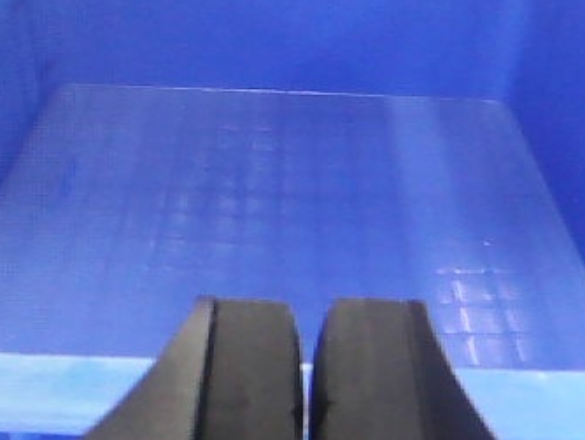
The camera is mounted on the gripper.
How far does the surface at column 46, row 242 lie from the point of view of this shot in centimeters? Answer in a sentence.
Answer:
The estimated depth of the surface at column 46, row 242 from the camera is 42.4 cm.
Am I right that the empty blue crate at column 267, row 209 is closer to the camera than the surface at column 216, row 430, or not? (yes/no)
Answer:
No
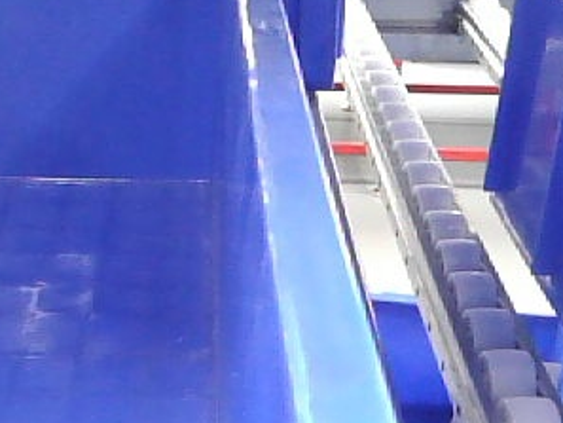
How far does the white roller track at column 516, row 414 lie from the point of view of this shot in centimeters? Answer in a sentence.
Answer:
The estimated depth of the white roller track at column 516, row 414 from the camera is 43.3 cm.
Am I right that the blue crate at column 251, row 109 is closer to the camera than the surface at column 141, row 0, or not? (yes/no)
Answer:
Yes
